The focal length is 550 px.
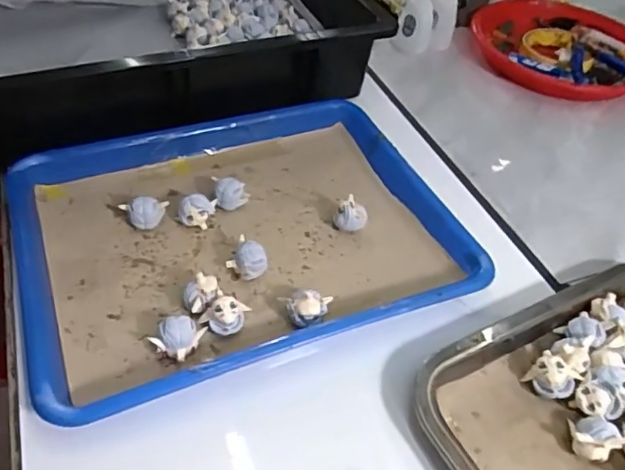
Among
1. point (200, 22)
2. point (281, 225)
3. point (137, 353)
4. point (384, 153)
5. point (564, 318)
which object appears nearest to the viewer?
point (137, 353)

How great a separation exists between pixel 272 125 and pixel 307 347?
0.244 metres

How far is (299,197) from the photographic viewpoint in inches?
19.23

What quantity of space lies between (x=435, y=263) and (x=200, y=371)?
0.690 feet

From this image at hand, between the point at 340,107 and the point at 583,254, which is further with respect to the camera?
the point at 340,107

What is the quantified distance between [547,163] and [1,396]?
1.030 metres

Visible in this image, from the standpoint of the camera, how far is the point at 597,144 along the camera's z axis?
57.8 cm

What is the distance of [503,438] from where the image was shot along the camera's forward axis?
1.176 ft

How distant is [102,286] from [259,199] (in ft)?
0.494

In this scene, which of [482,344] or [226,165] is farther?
[226,165]

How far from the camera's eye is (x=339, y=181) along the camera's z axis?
510 millimetres

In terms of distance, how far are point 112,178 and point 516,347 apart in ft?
1.176

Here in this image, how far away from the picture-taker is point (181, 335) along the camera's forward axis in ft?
1.167

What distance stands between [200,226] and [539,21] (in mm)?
547

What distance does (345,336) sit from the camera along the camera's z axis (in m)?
0.393

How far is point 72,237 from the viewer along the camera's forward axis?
1.429 ft

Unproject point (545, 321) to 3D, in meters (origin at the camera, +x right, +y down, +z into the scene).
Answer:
(0.163, 0.060, 0.404)

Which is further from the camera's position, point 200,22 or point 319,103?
point 200,22

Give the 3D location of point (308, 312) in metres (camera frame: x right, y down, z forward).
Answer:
(-0.003, 0.052, 0.379)

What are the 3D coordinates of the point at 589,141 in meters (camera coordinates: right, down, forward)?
(0.281, -0.096, 0.583)

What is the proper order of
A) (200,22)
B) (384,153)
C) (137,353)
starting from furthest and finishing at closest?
(200,22) > (384,153) > (137,353)

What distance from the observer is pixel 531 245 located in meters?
0.483

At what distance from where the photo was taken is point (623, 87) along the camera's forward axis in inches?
23.79
